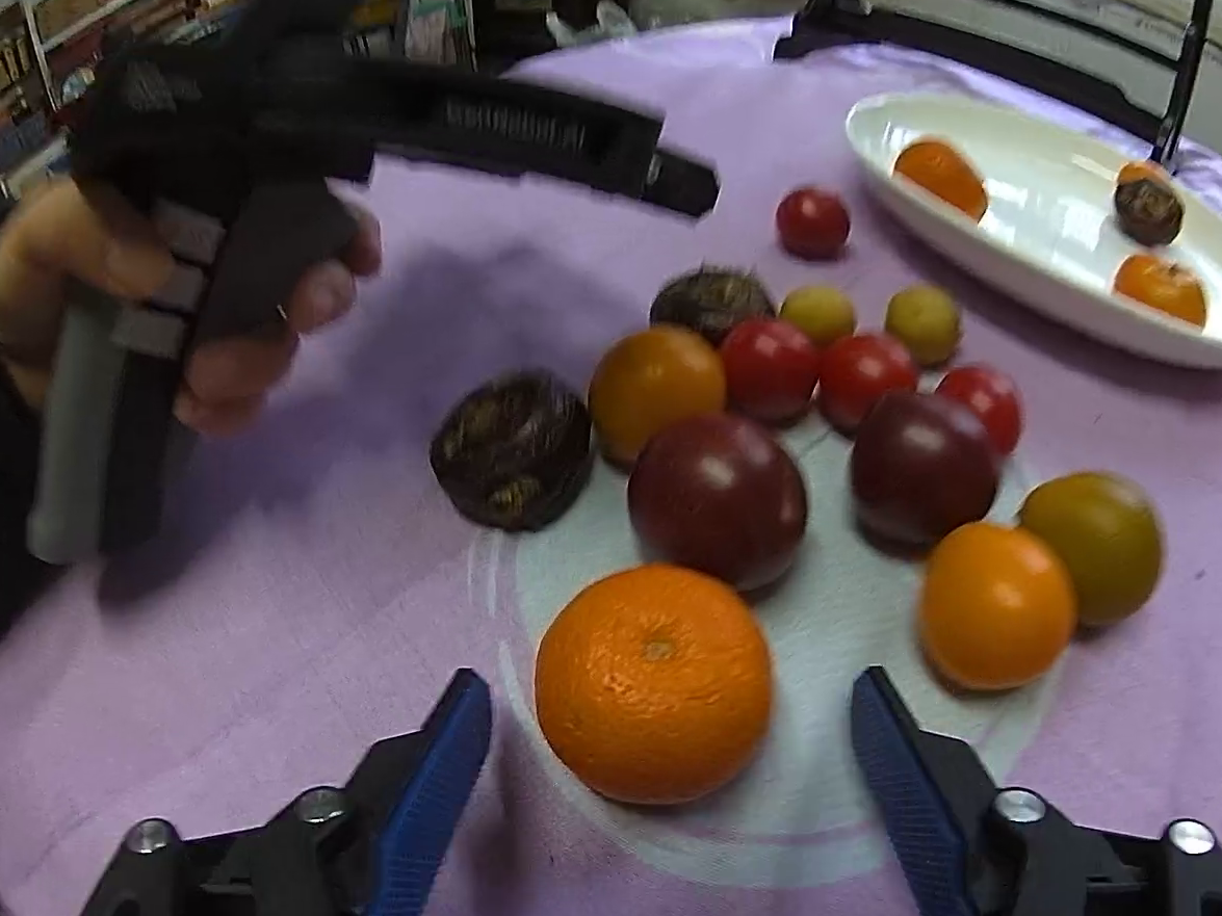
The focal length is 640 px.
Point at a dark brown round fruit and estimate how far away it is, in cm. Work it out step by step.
Location: (511, 455)
Endpoints: (448, 496), (587, 410)
Size in pixels = sqrt((587 - 448)^2 + (496 - 410)^2) = 163 px
Real size ≈ 4.3 cm
Distance from the camera = focal length * real size / size in pixels = 640 * 4.3 / 163 = 16.9 cm
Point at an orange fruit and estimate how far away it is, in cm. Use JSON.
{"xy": [655, 671], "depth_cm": 10.5}
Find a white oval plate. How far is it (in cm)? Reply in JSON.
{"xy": [1047, 239], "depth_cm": 25.4}
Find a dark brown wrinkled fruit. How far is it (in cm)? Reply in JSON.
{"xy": [707, 301], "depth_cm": 19.6}
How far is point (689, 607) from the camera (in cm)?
11.2
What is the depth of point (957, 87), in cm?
41.5
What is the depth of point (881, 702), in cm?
10.4
